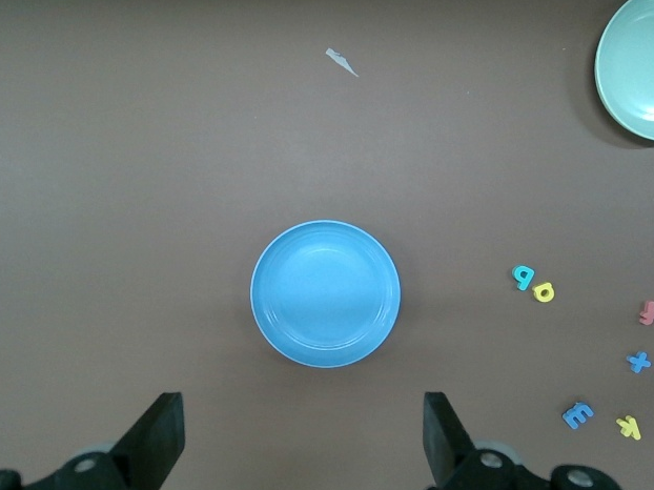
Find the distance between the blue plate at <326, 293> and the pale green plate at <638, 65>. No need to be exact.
51 centimeters

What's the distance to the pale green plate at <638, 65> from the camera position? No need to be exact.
53 centimeters

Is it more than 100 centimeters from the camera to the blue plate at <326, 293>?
no

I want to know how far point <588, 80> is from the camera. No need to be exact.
54 centimeters

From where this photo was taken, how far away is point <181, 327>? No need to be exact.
57 centimeters

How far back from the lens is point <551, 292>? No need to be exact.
55 centimeters

